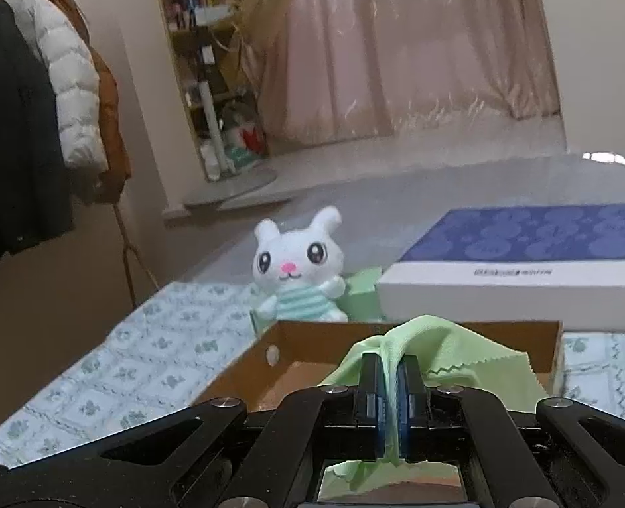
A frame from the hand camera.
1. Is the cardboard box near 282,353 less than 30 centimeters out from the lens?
No
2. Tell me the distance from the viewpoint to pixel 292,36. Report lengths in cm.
Around 219.4 centimeters
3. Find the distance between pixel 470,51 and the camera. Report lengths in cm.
Around 189.7 centimeters
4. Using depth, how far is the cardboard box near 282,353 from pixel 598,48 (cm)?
Around 111.6 centimeters
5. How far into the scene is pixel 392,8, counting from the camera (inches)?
Around 76.7 inches
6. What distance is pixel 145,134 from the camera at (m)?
Around 1.821 meters
